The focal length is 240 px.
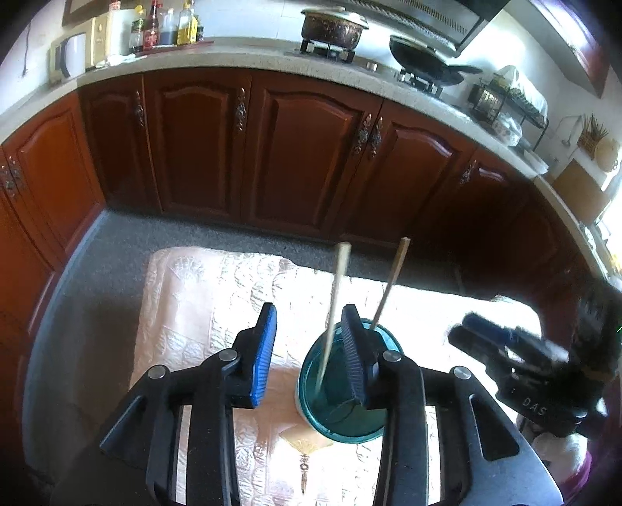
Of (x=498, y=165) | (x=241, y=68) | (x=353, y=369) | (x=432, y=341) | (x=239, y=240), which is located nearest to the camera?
(x=353, y=369)

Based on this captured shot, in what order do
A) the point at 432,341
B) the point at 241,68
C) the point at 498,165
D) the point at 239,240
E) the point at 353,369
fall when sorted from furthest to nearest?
the point at 239,240
the point at 498,165
the point at 241,68
the point at 432,341
the point at 353,369

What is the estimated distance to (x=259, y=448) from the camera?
23.2 cm

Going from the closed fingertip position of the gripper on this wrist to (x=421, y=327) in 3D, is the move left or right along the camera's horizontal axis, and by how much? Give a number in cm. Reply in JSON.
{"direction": "right", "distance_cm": 19.6}

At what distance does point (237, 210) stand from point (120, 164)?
2.018ft

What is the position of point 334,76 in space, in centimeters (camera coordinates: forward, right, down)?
(55.6, 7.9, -51.4)

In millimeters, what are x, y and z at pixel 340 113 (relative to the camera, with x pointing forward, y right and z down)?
(659, 105, -444)

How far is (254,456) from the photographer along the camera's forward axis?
8.73 inches

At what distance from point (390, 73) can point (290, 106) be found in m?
0.49

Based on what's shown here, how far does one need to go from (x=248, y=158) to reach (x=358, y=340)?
84.0 centimetres

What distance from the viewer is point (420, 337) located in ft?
1.18

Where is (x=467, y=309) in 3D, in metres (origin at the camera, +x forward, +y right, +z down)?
(0.389, 0.317, 0.108)

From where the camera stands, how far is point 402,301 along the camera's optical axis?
1.230 feet

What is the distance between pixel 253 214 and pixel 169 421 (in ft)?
3.31

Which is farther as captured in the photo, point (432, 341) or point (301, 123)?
point (301, 123)

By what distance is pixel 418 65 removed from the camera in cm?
62.6

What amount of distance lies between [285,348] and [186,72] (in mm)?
822

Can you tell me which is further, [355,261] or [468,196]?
[355,261]

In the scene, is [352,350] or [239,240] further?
[239,240]

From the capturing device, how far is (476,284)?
3.418 feet

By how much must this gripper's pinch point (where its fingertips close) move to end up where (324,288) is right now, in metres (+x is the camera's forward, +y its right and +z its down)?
(0.226, 0.026, 0.016)

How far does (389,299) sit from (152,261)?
401 millimetres

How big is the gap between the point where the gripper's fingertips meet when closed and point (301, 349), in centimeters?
21.5

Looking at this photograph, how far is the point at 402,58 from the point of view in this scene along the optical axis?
2.122 ft

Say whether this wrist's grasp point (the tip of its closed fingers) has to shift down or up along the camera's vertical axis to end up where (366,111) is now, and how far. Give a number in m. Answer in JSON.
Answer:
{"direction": "up", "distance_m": 0.483}

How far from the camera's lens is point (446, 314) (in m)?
0.38

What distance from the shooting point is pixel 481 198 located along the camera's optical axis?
0.84 meters
